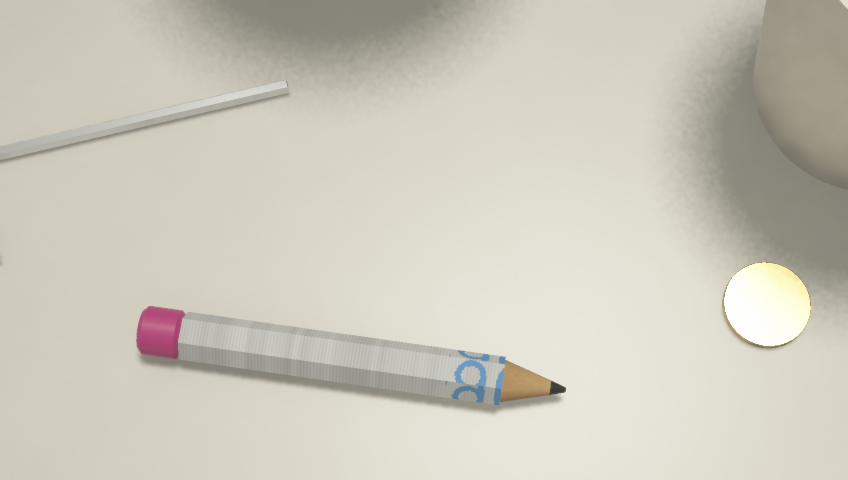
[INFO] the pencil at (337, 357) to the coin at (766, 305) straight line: 9 cm.
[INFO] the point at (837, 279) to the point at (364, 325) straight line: 10 cm.
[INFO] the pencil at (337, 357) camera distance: 33 cm.
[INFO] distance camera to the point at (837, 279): 34 cm.
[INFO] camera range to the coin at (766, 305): 34 cm.
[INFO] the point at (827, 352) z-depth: 34 cm.
